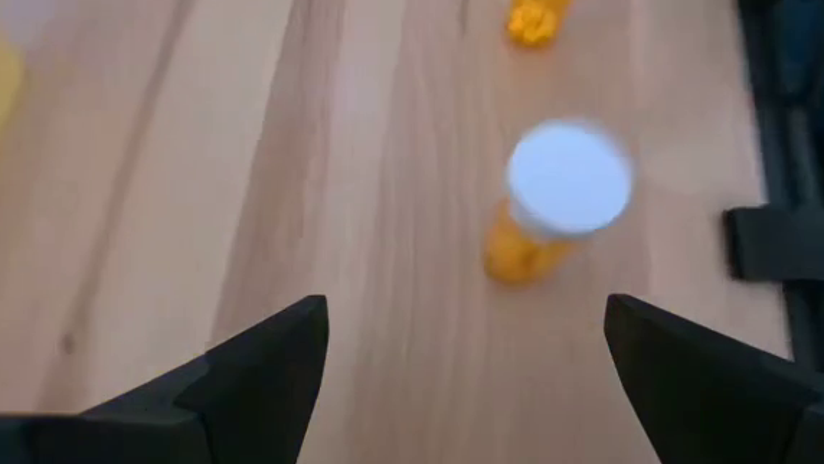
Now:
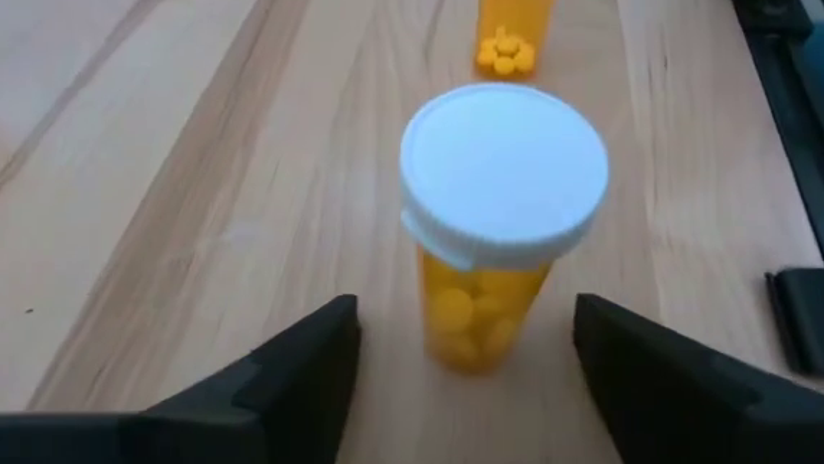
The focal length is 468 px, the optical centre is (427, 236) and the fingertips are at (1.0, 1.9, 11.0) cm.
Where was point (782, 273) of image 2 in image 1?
[734, 210]
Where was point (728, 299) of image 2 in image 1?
[694, 230]
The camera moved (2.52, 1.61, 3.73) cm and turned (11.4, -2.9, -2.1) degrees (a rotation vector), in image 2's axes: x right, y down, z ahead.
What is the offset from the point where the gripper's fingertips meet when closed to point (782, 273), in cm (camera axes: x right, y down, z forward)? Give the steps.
Same point in image 1: (734, 210)
Lens distortion: small
Without the rotation = (734, 210) rotated by (-11.4, 2.9, 2.1) degrees = (772, 317)
Disparity in y = 317 - 273 = 44 px
Pixels from centre = 317 - 236 = 81 px
Depth = (focal length * move down - pixels from centre * move ahead) / disparity = (468 * 1.61 - 81 * 3.73) / 44 = (753.48 - 302.13) / 44 = 451.35 / 44 = 10.3 cm
Right of the camera ~ 8.0 cm
Down from the camera ~ 0.8 cm
Offset = (right, down, depth) - fingertips = (8.0, 0.8, 10.3) - (1.0, 1.9, 11.0) = (7.0, -1.1, -0.7) cm
Between the fingers? no
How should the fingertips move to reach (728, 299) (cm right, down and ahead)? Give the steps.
Same point in image 1: (694, 230)
Lens distortion: small
Without the rotation = (694, 230) rotated by (-11.4, 2.9, 2.1) degrees = (730, 336)
Disparity in y = 336 - 299 = 37 px
Pixels from centre = 336 - 236 = 100 px
Depth = (focal length * move down - pixels from centre * move ahead) / disparity = (468 * 1.61 - 100 * 3.73) / 37 = (753.48 - 373) / 37 = 380.48 / 37 = 10.3 cm
Right of the camera = (x - centre x) * depth / focal length = (728 - 427) * 10.3 / 468 = 6.6 cm
Down from the camera = (y - centre y) * depth / focal length = (299 - 236) * 10.3 / 468 = 1.4 cm
Offset = (right, down, depth) - fingertips = (6.6, 1.4, 10.3) - (1.0, 1.9, 11.0) = (5.6, -0.5, -0.7) cm
Between the fingers? no
